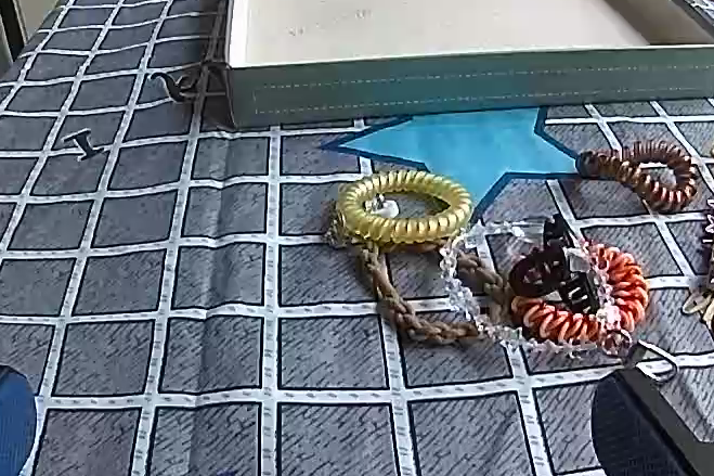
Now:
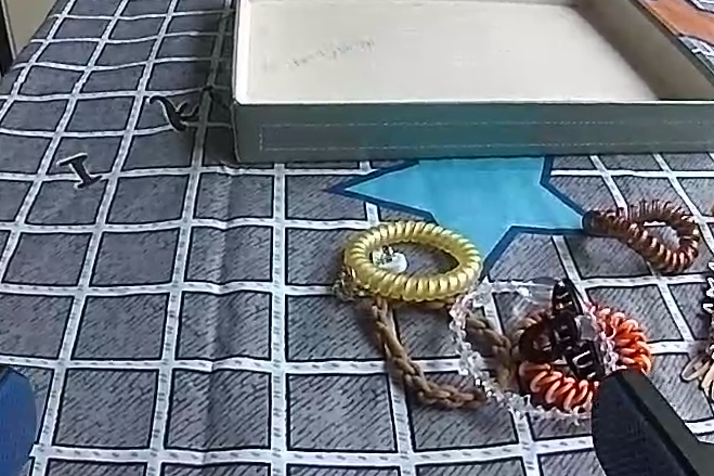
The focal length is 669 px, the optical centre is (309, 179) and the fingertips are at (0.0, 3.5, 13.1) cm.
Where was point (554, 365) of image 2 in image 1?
[546, 300]
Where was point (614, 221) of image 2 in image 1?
[608, 162]
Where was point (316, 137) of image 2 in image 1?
[310, 97]
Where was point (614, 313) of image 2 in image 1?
[609, 248]
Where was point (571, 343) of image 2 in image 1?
[563, 277]
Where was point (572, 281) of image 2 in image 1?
[566, 220]
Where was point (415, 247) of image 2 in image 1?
[408, 195]
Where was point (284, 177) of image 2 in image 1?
[279, 138]
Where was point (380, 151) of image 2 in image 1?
[374, 108]
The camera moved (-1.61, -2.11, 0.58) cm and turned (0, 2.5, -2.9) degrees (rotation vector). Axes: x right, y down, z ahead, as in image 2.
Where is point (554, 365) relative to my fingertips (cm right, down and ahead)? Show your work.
Match in image 1: (546, 300)
Lens distortion: too large to triangulate
Estimated depth: about 23.2 cm
Right of the camera: about 9.2 cm
Down from the camera: about 7.0 cm
Offset = (right, down, depth) - fingertips = (9.2, 7.0, 23.2) - (0.0, 3.5, 13.1) = (9.2, 3.5, 10.1) cm
Is that point where the fingertips would close? no
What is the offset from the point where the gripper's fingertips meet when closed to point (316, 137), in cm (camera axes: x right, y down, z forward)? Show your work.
Match in image 1: (310, 97)
Lens distortion: small
Without the rotation = (310, 97) rotated by (0, -2.5, 2.9) degrees = (285, 96)
Parallax in y = 96 - 137 = -41 px
Pixels from centre = 96 - 179 = -83 px
Depth = (focal length * move down - pixels from centre * move ahead) / parallax = (669 * (-2.11) - (-83) * 0.58) / (-41) = (-1411.59 - (-48.14)) / (-41) = -1363.45 / (-41) = 33.3 cm
Right of the camera = (x - centre x) * depth / focal length = (316 - 309) * 33.3 / 669 = 0.3 cm
Down from the camera = (y - centre y) * depth / focal length = (137 - 179) * 33.3 / 669 = -2.1 cm
Offset = (right, down, depth) - fingertips = (0.3, -2.1, 33.3) - (0.0, 3.5, 13.1) = (0.3, -5.6, 20.2) cm
Is that point where the fingertips would close? no
